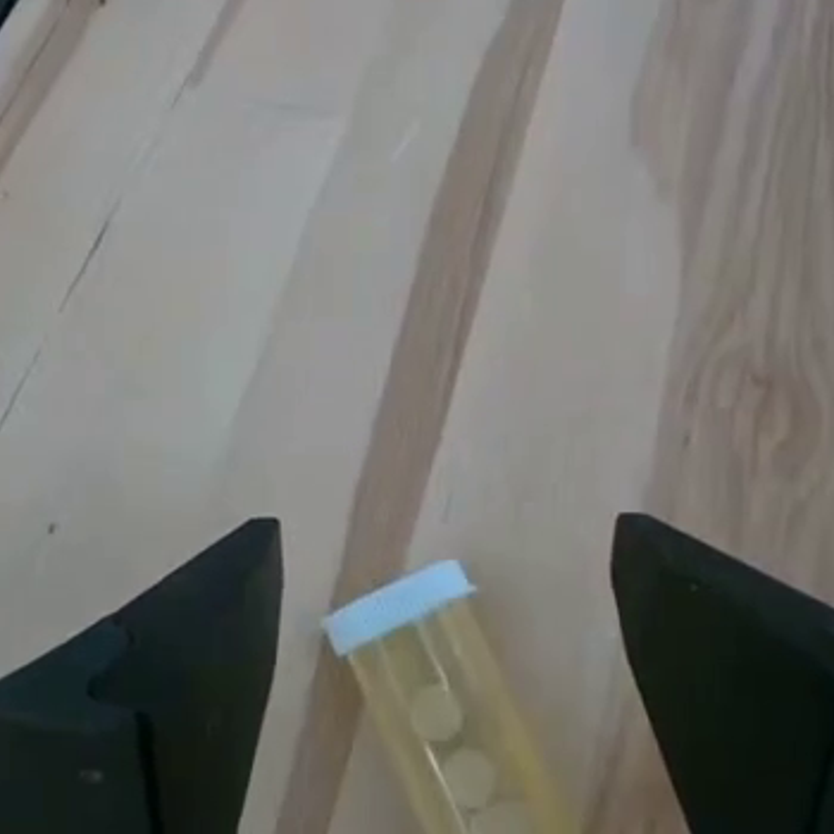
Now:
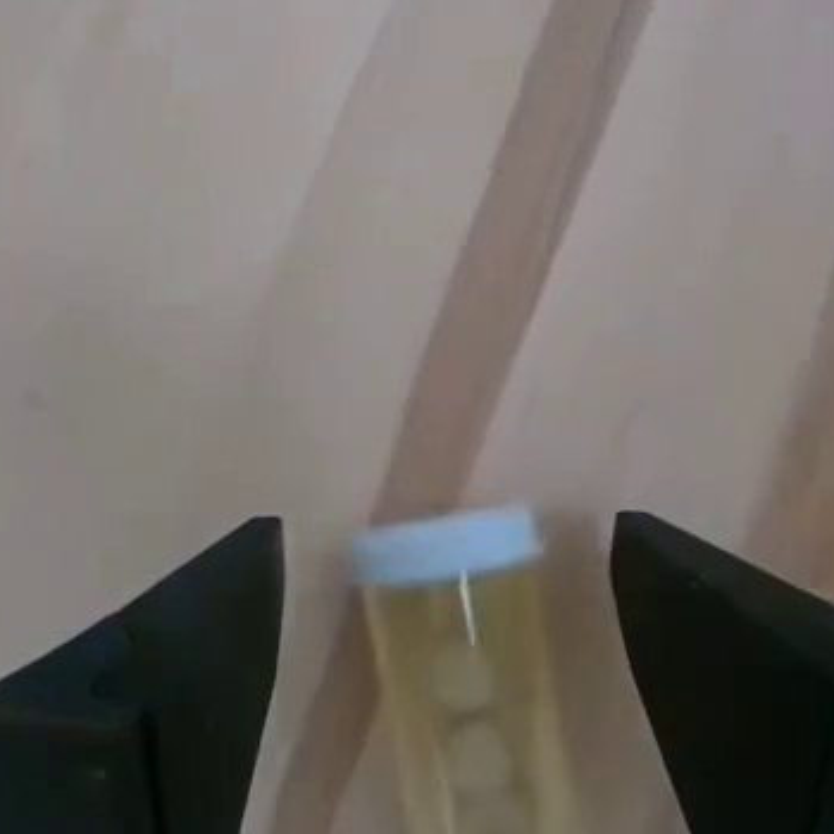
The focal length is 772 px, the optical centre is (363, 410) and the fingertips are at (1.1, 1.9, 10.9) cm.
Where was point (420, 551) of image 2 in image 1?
[380, 613]
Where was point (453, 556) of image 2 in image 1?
[409, 611]
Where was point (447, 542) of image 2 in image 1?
[402, 601]
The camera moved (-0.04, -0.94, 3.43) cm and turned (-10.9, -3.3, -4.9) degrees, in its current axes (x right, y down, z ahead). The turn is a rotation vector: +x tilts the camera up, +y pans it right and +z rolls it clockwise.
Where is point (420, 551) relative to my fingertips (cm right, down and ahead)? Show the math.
Match in image 1: (380, 613)
Lens distortion: small
Corrected for the turn = (380, 613) rotated by (10.9, 3.3, 4.9) degrees = (413, 465)
Parallax in y = 465 - 551 = -86 px
Pixels from centre = 465 - 410 = 55 px
Depth = (focal length · move down - pixels from centre · move ahead) / parallax = (772 · (-0.94) - 55 · 3.43) / (-86) = (-725.68 - 188.65) / (-86) = -914.33 / (-86) = 10.6 cm
Right of the camera = (x - centre x) · depth / focal length = (420 - 363) · 10.6 / 772 = 0.8 cm
Down from the camera = (y - centre y) · depth / focal length = (551 - 410) · 10.6 / 772 = 1.9 cm
From the fingertips = (right, down, depth) - fingertips = (0.8, 1.9, 10.6) - (1.1, 1.9, 10.9) = (-0.3, 0.0, -0.3) cm
Between the fingers? yes
